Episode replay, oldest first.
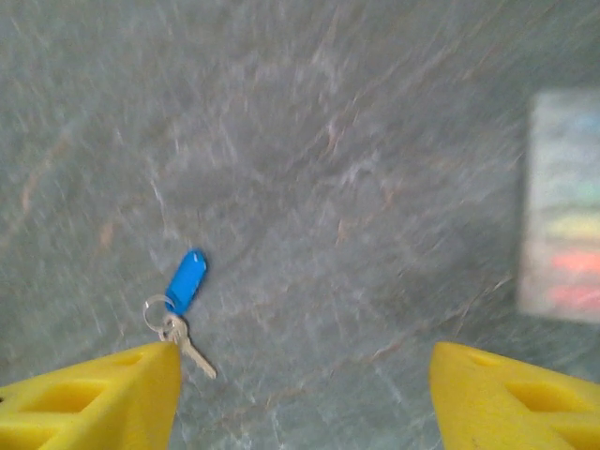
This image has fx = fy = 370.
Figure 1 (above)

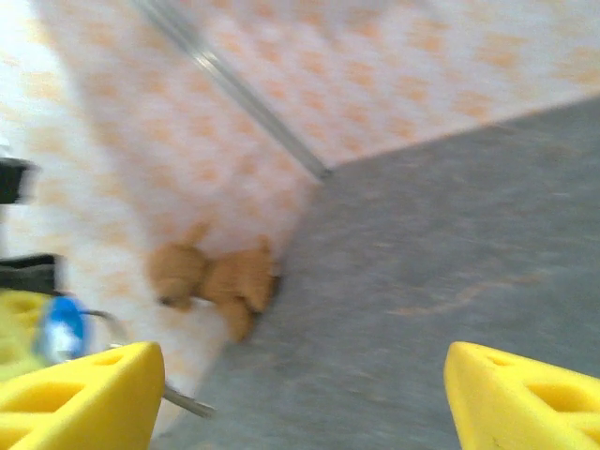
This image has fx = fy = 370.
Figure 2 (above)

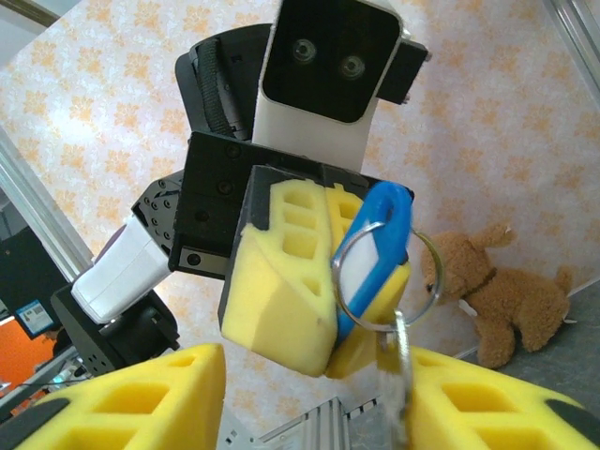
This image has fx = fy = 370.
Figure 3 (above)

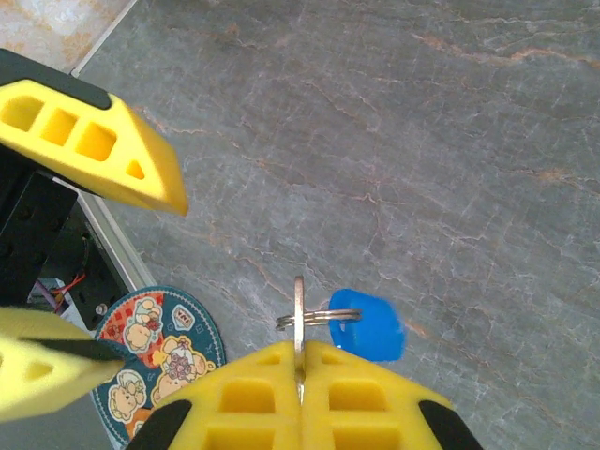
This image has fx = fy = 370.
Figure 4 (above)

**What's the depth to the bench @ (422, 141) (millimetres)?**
roughly 341 mm

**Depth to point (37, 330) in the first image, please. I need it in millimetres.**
roughly 314 mm

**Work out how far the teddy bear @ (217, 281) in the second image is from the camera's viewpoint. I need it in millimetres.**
roughly 651 mm

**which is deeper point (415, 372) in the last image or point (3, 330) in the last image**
point (415, 372) in the last image

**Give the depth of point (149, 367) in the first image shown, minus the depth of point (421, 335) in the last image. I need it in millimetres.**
-237 mm

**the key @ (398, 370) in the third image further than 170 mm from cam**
no

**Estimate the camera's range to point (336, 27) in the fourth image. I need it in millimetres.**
roughly 393 mm

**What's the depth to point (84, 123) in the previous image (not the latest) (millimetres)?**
roughly 720 mm

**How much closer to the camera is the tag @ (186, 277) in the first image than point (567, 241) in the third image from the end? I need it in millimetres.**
95 mm

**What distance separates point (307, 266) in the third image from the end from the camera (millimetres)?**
roughly 664 mm

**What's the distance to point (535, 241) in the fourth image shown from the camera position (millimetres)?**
roughly 296 mm

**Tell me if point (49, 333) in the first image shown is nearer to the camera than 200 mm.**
no

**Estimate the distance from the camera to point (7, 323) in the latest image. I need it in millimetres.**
roughly 105 mm

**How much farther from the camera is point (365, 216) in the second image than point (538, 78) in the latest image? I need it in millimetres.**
312 mm

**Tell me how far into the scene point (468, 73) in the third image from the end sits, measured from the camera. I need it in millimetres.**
roughly 502 mm

